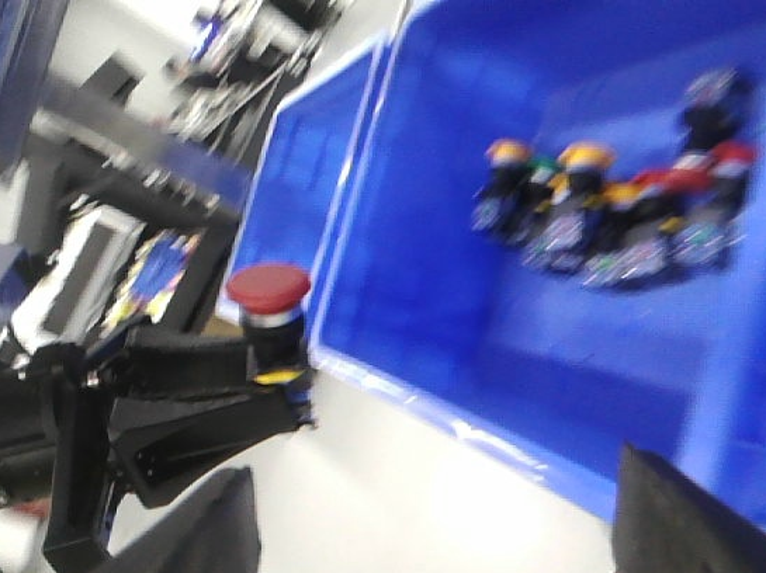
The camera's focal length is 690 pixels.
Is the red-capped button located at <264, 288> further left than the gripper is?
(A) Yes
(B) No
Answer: A
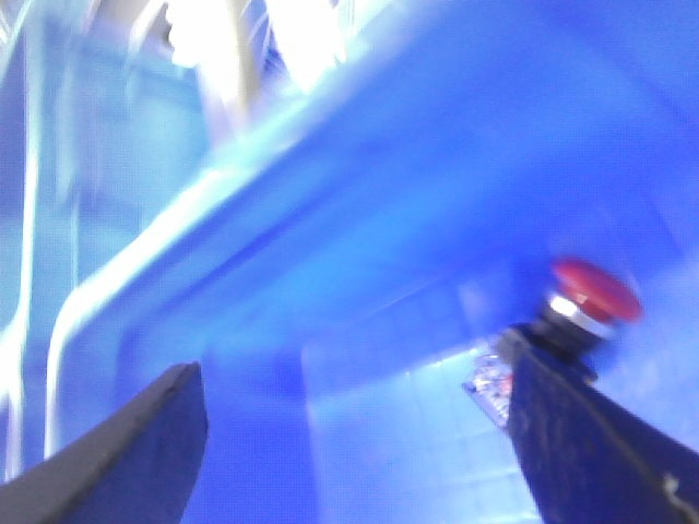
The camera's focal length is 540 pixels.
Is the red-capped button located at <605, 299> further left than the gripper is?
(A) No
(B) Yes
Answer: A
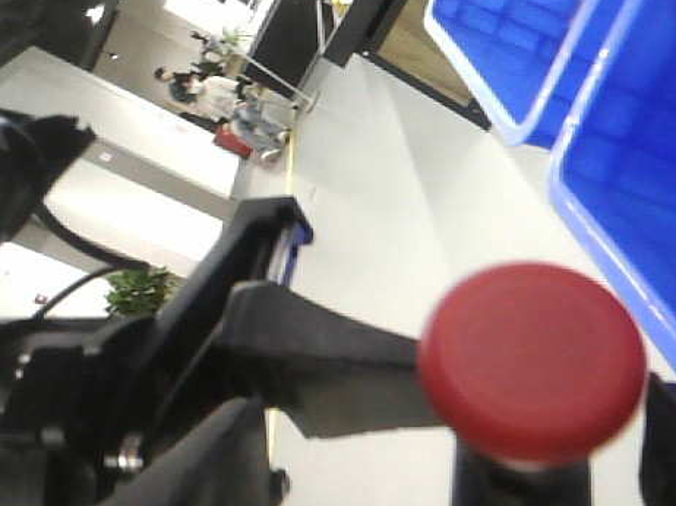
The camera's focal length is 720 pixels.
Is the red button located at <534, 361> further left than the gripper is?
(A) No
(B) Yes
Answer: A
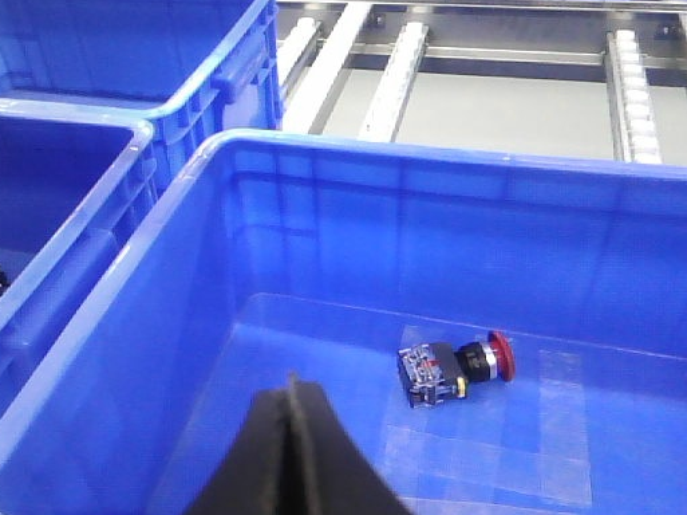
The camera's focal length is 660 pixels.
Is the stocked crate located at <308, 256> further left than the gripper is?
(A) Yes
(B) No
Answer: B
